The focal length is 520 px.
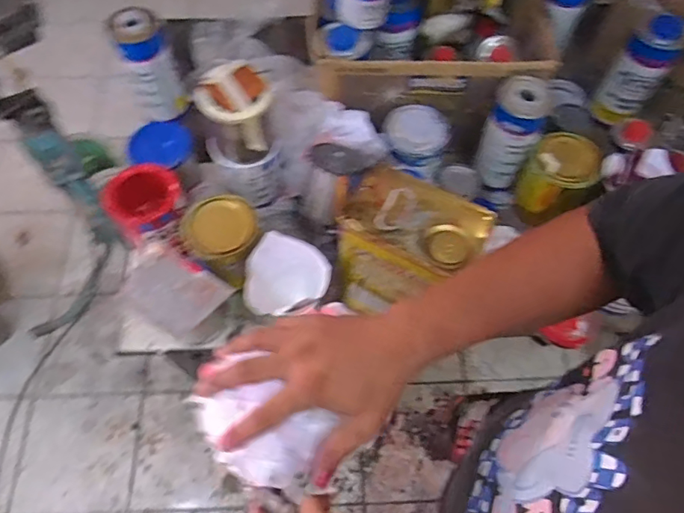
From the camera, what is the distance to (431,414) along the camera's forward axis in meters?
1.45

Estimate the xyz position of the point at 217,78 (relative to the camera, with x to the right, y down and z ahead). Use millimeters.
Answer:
(-173, -249, 722)

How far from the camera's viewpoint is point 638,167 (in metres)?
0.83

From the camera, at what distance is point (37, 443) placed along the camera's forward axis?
142.8cm

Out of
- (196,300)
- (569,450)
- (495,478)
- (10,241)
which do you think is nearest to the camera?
(569,450)

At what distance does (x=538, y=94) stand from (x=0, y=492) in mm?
1599

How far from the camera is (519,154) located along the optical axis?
0.85 m

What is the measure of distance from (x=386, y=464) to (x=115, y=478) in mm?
728

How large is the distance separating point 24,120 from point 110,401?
85.8cm

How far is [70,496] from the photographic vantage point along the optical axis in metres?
1.37

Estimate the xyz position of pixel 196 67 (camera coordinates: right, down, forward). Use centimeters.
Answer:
(-29.7, -38.6, 105.8)

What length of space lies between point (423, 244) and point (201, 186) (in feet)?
1.36

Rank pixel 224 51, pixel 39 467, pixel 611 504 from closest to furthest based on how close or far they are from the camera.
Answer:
pixel 611 504, pixel 224 51, pixel 39 467

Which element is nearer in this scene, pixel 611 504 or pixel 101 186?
pixel 611 504

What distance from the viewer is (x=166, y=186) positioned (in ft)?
2.56

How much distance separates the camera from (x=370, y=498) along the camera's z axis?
1.36 meters

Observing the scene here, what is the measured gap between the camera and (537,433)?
1.309 feet

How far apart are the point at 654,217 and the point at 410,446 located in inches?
46.84

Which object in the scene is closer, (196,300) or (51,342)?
(196,300)

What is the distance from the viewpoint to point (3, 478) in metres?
1.39

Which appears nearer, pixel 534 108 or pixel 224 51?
pixel 534 108

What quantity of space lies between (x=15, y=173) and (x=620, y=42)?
2.28 metres

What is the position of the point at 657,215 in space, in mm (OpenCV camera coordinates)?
(232, -30, 380)
